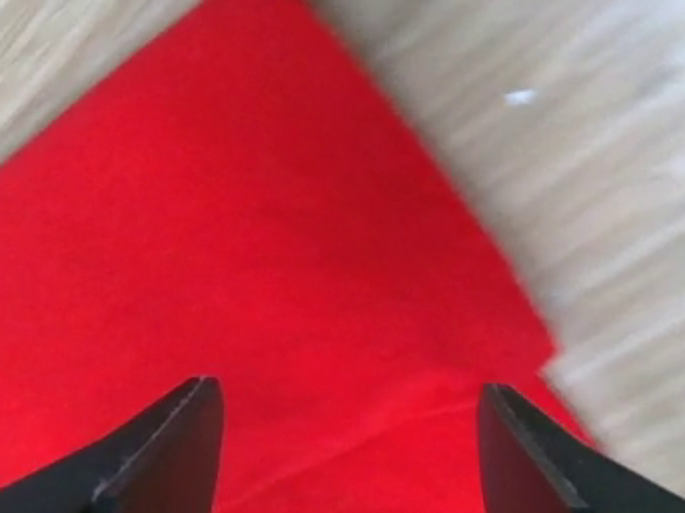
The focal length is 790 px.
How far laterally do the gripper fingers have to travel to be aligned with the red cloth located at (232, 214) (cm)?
left: 3.4 centimeters
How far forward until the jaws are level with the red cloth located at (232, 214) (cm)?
around 8.2 centimeters
